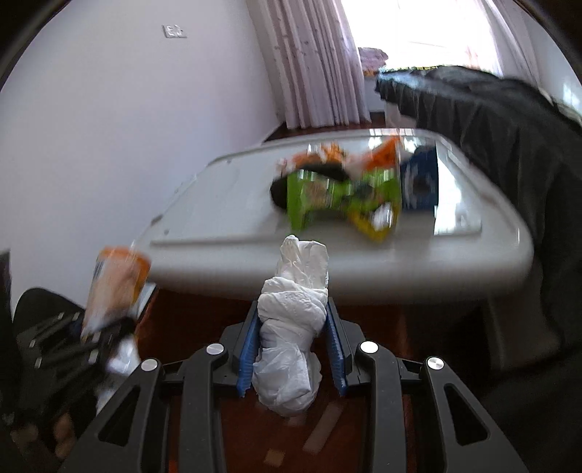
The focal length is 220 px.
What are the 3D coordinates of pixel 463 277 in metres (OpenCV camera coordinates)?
(0.158, 0.024, 0.162)

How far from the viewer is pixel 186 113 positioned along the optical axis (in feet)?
2.55

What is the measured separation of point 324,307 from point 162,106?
37.99 inches

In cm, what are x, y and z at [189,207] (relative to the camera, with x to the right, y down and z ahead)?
(-20.2, -8.7, 39.8)

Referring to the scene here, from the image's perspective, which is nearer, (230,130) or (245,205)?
(245,205)

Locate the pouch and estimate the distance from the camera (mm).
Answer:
(112, 286), 145 mm

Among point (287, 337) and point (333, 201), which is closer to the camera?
point (287, 337)

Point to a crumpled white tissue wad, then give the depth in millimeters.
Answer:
(291, 320), 97 millimeters

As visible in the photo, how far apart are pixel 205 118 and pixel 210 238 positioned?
3.116 feet

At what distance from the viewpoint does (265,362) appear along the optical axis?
8.7cm

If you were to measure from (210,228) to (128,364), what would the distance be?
23.3 centimetres

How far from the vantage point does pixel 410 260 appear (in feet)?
0.63

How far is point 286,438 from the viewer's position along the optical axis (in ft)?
0.96

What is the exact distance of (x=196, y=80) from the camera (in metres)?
0.79

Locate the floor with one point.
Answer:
(360, 417)

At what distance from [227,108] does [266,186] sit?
3.538ft

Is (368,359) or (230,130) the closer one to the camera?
(368,359)

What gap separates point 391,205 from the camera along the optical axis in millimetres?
223

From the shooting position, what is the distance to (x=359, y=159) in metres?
0.31

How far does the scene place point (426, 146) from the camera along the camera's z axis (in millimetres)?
188
